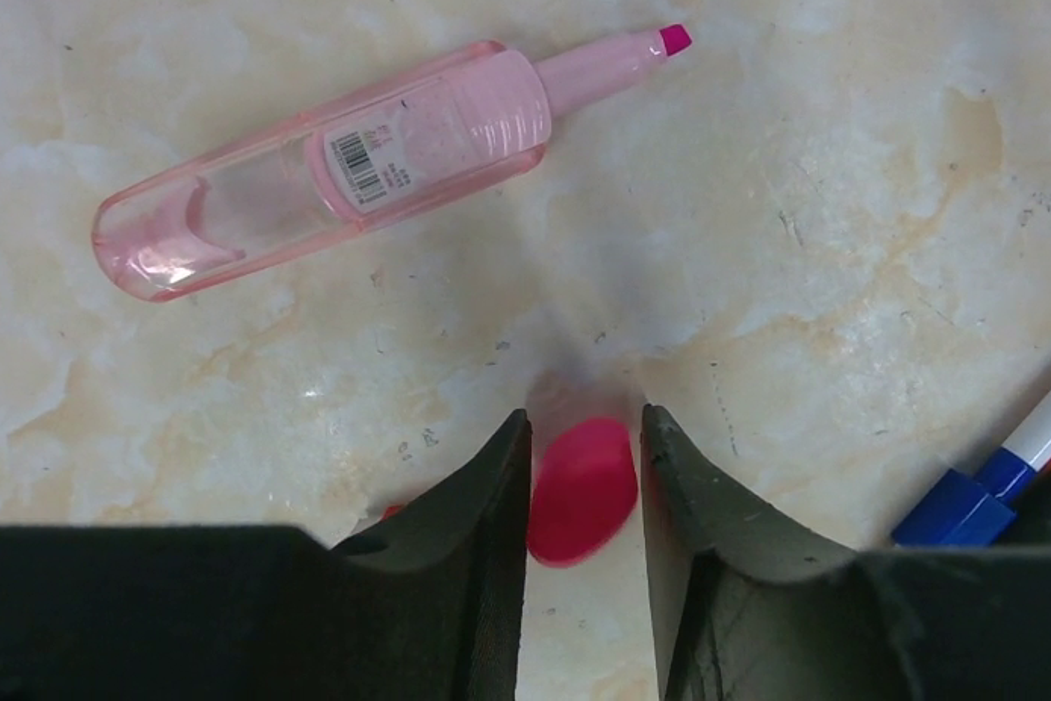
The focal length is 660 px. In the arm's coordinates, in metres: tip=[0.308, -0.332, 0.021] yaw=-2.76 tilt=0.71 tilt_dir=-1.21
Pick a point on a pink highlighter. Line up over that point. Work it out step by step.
Pink highlighter: at (426, 137)
Spot straight below the gripper: (590, 419)
Error right in the image ≈ -0.032 m
Error up in the image ≈ 0.061 m
Image right, in the arm's axes = (cos(yaw), sin(yaw)) = (cos(-2.76), sin(-2.76)) = (-0.928, -0.372)
Image up, in the arm's axes = (-sin(yaw), cos(yaw)) = (0.372, -0.928)
Move = error right × image right + error up × image up = -0.032 × (-0.928, -0.372) + 0.061 × (0.372, -0.928) = (0.052, -0.045) m
Goal = tip + move = (0.308, -0.332) + (0.052, -0.045) = (0.360, -0.377) m
Distance to move = √(0.052² + (-0.045)²) = 0.069 m
Lined up already (within 0.02 m)? 0.069 ≥ 0.02, so no
